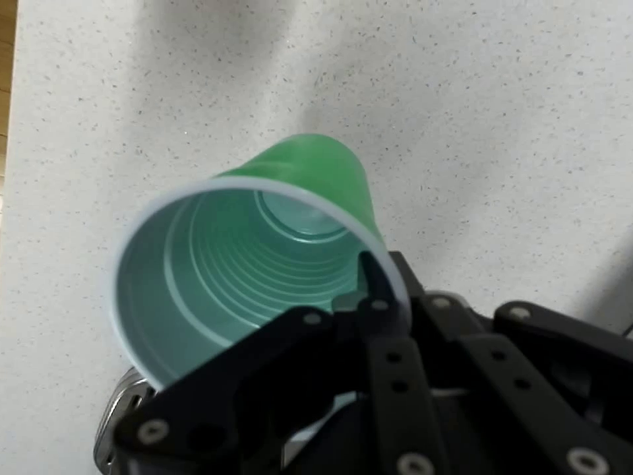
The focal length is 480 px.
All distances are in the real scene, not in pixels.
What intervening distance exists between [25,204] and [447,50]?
0.349 metres

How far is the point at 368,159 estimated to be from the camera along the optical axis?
1.283ft

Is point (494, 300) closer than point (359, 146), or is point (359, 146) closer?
point (359, 146)

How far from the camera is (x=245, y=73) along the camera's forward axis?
1.144 ft

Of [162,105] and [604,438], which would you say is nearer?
[604,438]

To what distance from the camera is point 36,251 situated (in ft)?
1.326

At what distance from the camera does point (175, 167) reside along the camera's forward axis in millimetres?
379

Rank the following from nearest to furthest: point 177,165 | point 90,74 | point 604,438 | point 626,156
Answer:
point 604,438, point 90,74, point 177,165, point 626,156

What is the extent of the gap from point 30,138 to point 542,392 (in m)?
0.383

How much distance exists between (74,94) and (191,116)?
0.275ft

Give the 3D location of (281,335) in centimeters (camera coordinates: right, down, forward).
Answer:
(-0.8, 2.3, 11.4)

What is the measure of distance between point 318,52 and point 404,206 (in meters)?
0.146

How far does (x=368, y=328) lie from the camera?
0.118m

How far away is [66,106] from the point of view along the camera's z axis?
0.347 metres

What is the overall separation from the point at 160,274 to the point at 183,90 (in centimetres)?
21.5

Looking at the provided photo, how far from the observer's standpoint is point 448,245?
439mm

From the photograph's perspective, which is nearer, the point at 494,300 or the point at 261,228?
the point at 261,228

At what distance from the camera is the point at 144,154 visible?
1.218ft

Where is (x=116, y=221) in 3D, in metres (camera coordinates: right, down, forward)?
(-0.168, -0.013, 0.398)

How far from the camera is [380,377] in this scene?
93 millimetres

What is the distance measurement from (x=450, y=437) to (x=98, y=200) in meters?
0.367

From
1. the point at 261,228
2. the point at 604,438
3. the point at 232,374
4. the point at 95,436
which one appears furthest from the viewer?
the point at 95,436

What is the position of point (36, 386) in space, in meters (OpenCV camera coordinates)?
(-0.287, 0.153, 0.484)
